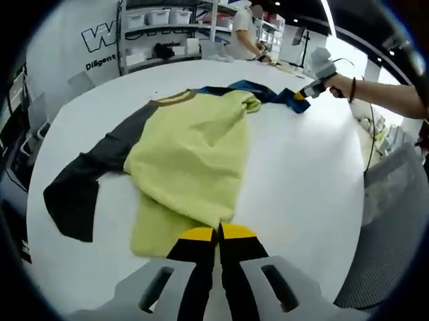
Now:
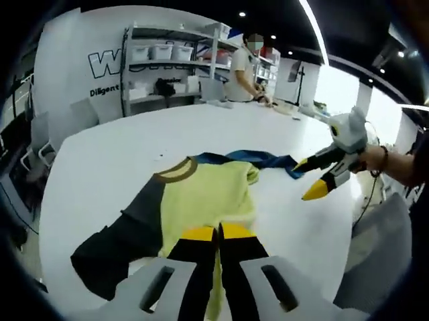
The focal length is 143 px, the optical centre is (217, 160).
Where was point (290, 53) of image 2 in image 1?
[296, 20]
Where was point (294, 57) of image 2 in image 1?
[300, 25]
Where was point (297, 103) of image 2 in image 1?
[301, 66]
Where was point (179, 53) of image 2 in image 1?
[177, 17]
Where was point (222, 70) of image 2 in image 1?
[224, 33]
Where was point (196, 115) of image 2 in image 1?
[194, 66]
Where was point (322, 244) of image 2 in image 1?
[335, 179]
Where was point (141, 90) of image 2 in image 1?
[138, 55]
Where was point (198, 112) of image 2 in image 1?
[197, 65]
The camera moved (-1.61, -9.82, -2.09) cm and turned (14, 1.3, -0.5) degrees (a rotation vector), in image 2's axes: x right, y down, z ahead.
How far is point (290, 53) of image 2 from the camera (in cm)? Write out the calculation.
In image 1: (296, 20)
Lens distortion: too large to triangulate
Depth by eye ≈ 391.9 cm
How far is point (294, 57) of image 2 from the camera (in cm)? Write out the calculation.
In image 1: (300, 25)
Lens distortion: too large to triangulate
Depth by eye ≈ 399.3 cm
